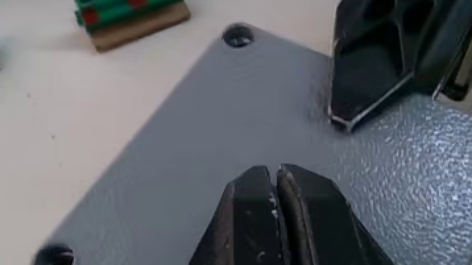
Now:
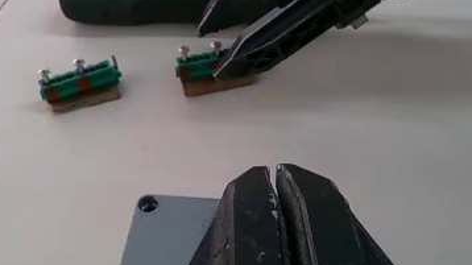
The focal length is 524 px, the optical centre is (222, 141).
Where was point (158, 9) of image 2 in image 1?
out of view
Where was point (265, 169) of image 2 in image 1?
on the gripper
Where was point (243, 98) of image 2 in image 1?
[178, 41]
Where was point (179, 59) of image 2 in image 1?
out of view
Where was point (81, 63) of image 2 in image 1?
out of view
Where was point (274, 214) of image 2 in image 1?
on the gripper
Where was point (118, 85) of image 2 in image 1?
out of view
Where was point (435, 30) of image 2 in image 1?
out of view
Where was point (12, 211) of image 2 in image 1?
out of view
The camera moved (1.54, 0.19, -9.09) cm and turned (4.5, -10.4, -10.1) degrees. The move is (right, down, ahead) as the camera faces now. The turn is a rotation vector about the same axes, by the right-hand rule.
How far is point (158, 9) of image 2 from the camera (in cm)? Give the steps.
Same point in image 1: out of view, so can't triangulate
Depth ≈ 35.0 cm
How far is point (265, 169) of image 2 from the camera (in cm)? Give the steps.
Same point in image 1: it moves with the camera, so can't triangulate
Depth ≈ 8.9 cm
